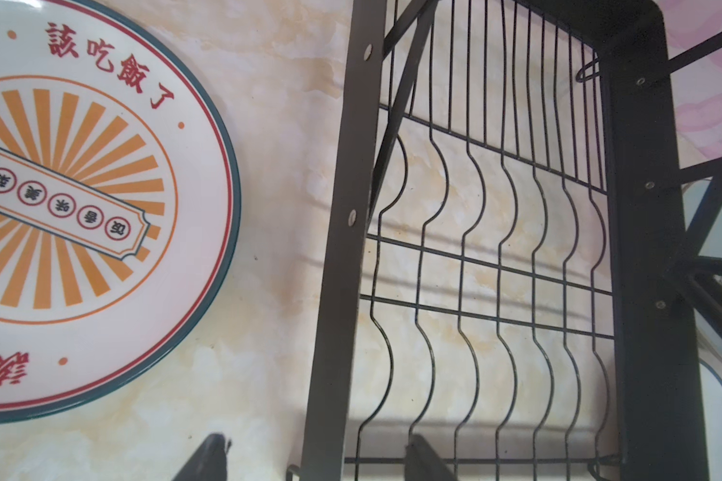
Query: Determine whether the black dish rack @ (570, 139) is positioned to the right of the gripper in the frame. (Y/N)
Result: Y.
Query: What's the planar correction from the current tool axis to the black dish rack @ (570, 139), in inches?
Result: right 10.3 / up 1.9
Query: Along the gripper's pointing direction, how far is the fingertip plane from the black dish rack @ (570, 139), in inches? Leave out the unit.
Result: 11.2
